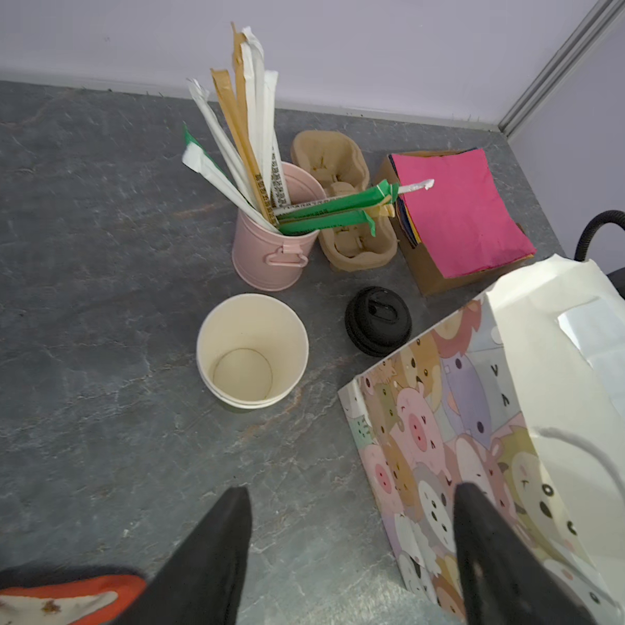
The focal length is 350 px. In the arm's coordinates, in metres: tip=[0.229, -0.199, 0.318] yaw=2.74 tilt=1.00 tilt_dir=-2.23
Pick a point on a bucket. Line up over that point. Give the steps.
Bucket: at (267, 259)
Spot straight below the gripper: (231, 505)
Error right in the image ≈ -0.002 m
Error up in the image ≈ 0.220 m
Image right, in the arm's axes = (cos(yaw), sin(yaw)) = (cos(2.74), sin(2.74)) = (-0.920, 0.391)
Image up, in the arm's axes = (-sin(yaw), cos(yaw)) = (-0.391, -0.920)
Move = error right × image right + error up × image up = -0.002 × (-0.920, 0.391) + 0.220 × (-0.391, -0.920) = (-0.084, -0.203) m
Target = tip + move = (0.229, -0.199) + (-0.084, -0.203) = (0.145, -0.402) m
Distance to move = √((-0.084)² + (-0.203)²) = 0.220 m
Lined up before the move (within 0.02 m)? 0.220 ≥ 0.02, so no
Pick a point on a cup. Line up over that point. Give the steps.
Cup: at (289, 346)
Spot straight below the gripper: (231, 505)
Error right in the image ≈ 0.026 m
Error up in the image ≈ 0.125 m
Image right, in the arm's axes = (cos(yaw), sin(yaw)) = (cos(2.74), sin(2.74)) = (-0.920, 0.391)
Image up, in the arm's axes = (-sin(yaw), cos(yaw)) = (-0.391, -0.920)
Move = error right × image right + error up × image up = 0.026 × (-0.920, 0.391) + 0.125 × (-0.391, -0.920) = (-0.073, -0.105) m
Target = tip + move = (0.229, -0.199) + (-0.073, -0.105) = (0.156, -0.304) m
Distance to move = √((-0.073)² + (-0.105)²) = 0.128 m
Lined up before the move (within 0.02 m)? 0.128 ≥ 0.02, so no
